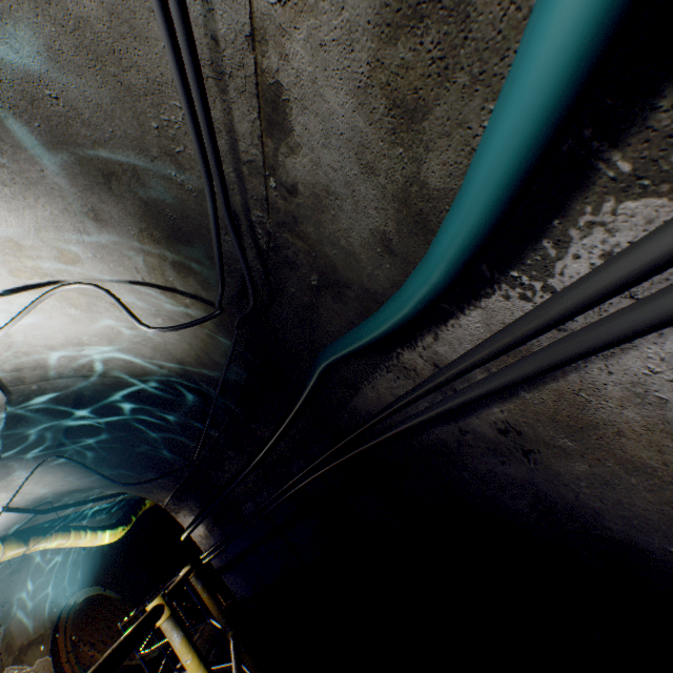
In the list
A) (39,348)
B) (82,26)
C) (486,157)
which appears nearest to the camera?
(486,157)

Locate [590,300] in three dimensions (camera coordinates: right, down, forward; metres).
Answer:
(0.51, -0.07, 0.68)

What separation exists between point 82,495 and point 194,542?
9417 millimetres

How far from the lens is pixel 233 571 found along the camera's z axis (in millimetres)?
5453

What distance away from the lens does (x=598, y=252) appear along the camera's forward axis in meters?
0.71

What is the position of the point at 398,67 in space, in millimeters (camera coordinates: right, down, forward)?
(140, -609, 763)

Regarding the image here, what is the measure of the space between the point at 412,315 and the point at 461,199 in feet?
1.55

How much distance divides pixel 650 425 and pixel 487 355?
422 millimetres

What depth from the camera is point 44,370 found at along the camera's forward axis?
3582mm

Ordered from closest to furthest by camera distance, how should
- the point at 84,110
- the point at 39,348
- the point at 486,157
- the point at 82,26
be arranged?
the point at 486,157 < the point at 82,26 < the point at 84,110 < the point at 39,348

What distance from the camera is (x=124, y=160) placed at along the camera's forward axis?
172cm

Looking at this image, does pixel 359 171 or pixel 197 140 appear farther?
pixel 197 140

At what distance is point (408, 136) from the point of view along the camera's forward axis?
860mm

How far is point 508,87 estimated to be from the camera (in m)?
0.52

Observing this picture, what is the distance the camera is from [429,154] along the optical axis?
0.85 metres

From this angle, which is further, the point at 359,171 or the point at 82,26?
the point at 82,26

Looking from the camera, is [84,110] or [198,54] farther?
[84,110]

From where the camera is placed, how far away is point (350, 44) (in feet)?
2.63

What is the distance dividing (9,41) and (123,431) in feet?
15.6

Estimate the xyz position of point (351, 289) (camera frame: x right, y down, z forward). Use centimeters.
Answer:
(7, -23, 162)

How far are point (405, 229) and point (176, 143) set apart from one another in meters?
1.17

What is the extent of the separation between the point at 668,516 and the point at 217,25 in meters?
1.99

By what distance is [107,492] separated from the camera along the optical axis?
8.44 metres
